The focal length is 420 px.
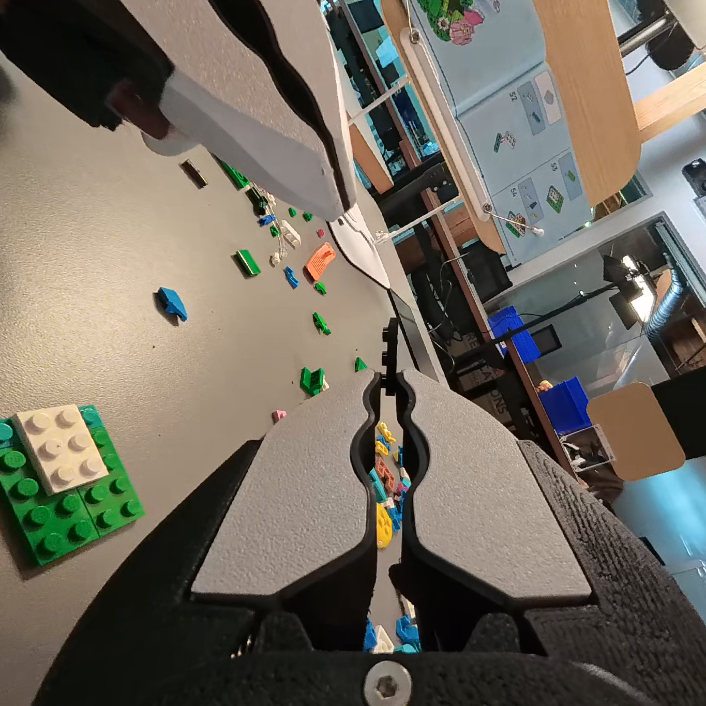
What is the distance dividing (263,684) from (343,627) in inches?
6.37

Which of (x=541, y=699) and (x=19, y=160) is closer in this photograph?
(x=541, y=699)

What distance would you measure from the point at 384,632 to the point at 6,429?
20.7 centimetres

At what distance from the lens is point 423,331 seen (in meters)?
0.724

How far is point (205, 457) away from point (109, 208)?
11.9 centimetres

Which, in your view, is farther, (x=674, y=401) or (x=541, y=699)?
(x=674, y=401)

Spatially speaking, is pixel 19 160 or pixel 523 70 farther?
pixel 523 70

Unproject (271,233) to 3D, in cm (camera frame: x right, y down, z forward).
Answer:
(-6.0, -9.0, 34.6)

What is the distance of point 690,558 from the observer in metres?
2.855

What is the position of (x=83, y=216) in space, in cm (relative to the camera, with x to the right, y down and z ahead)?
(-10.7, -5.3, 18.8)

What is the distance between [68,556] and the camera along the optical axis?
0.388 feet

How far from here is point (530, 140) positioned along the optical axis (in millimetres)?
522

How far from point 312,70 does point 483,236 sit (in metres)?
0.466

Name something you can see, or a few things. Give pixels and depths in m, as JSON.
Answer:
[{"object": "open instruction booklet", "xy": [502, 79], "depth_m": 0.503}]

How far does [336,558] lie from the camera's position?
2.56 inches

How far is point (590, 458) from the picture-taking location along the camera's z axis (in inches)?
62.00

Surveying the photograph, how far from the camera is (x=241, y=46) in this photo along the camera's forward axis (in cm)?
12.2

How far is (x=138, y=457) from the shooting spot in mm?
152
